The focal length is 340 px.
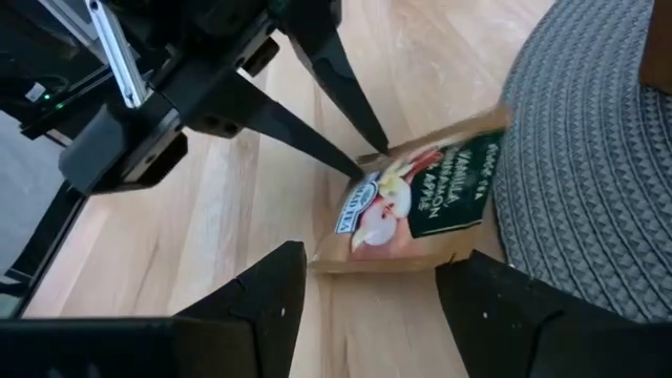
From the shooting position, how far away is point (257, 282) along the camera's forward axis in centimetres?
7.4

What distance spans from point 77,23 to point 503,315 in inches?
7.86

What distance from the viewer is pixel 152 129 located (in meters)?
0.14

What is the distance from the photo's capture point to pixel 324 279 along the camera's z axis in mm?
162

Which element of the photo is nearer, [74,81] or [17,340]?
[17,340]

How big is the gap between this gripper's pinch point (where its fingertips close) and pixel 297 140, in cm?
7.1

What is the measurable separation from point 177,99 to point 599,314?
0.476 ft

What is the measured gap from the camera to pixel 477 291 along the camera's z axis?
0.08 metres

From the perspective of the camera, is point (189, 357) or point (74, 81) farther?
point (74, 81)

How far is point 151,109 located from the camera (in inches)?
5.56

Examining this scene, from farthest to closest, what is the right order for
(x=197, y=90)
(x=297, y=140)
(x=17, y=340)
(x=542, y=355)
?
(x=297, y=140), (x=197, y=90), (x=542, y=355), (x=17, y=340)

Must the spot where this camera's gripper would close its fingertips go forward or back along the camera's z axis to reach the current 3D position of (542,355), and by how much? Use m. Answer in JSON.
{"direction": "back", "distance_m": 0.049}

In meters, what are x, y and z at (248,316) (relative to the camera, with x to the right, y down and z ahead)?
(-0.016, 0.022, 0.060)

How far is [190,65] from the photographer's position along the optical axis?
0.14 metres

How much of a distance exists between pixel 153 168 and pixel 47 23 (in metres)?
0.07

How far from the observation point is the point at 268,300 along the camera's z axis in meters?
0.07

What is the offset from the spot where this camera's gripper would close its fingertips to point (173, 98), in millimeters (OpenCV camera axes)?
(-76, -55, 26)

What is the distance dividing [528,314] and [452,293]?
31mm

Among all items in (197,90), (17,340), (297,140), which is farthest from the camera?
(297,140)

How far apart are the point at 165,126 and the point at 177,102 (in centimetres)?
1.4

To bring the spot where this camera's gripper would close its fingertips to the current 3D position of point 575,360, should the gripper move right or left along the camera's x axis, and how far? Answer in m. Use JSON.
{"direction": "right", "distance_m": 0.026}

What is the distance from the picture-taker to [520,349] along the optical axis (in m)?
0.07

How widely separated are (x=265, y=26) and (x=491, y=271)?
0.13 meters

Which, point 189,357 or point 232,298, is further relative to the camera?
point 232,298

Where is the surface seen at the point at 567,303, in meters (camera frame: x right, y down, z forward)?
(0.044, 0.022, 0.066)

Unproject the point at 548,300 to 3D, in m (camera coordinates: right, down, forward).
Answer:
(0.041, 0.022, 0.067)

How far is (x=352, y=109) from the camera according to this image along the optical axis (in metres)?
0.16
